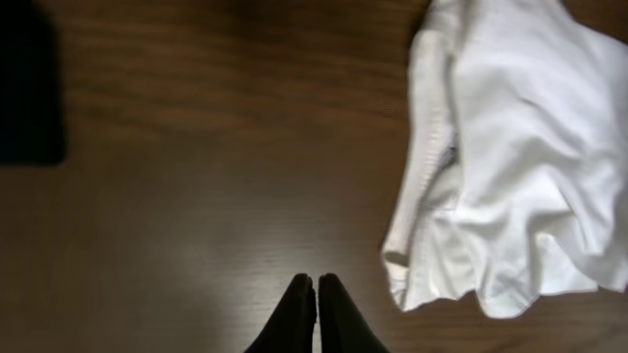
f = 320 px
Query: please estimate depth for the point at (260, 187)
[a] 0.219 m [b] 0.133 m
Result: a
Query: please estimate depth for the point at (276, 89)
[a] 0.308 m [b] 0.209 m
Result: b
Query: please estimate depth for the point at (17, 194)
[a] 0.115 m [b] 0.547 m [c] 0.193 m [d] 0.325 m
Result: c
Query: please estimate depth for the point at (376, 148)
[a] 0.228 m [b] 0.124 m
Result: a
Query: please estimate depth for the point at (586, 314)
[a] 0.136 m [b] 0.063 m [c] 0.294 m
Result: c
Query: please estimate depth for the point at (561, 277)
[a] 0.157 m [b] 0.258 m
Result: b
